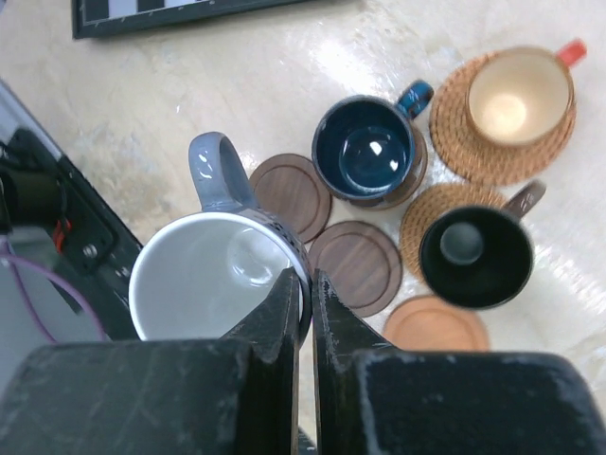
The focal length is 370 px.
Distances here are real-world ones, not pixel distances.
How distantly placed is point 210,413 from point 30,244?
0.56 m

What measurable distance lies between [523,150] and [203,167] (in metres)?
0.26

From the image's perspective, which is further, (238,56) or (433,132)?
(238,56)

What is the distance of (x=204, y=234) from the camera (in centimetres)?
15.6

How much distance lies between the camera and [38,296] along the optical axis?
0.47 meters

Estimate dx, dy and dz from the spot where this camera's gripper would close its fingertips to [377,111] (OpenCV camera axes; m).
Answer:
(0.053, -0.112, 0.137)

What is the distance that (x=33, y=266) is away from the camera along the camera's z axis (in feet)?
1.53

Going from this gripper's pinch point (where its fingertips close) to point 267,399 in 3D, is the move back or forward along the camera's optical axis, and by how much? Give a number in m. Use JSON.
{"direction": "back", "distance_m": 0.098}

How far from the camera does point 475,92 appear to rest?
0.828 ft

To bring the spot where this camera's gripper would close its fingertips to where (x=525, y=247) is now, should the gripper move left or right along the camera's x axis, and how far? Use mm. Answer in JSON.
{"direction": "right", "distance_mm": 132}

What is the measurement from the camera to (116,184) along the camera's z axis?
0.43m

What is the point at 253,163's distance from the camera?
37.3 centimetres

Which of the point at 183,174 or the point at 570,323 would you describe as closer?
the point at 570,323

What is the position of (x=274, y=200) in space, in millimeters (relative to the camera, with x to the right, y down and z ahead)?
(-35, -32, 362)

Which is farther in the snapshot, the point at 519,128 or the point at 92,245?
the point at 92,245

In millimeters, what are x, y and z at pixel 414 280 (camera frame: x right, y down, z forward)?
(93, 42, 332)

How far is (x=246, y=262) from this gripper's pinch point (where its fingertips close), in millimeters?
41

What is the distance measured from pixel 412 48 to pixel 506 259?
194mm

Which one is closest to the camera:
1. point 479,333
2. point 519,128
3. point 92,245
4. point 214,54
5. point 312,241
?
point 519,128

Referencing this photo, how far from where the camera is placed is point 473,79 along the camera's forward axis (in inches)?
9.93

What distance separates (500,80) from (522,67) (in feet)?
0.05

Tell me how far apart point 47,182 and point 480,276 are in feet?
1.49

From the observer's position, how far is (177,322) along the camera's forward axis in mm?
153

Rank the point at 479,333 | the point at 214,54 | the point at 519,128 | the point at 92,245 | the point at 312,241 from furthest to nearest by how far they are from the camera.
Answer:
1. the point at 92,245
2. the point at 214,54
3. the point at 312,241
4. the point at 479,333
5. the point at 519,128

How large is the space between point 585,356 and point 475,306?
0.14 metres

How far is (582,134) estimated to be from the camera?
286 millimetres

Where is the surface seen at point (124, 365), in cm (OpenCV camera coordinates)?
(-1.6, 1.2, 3.3)
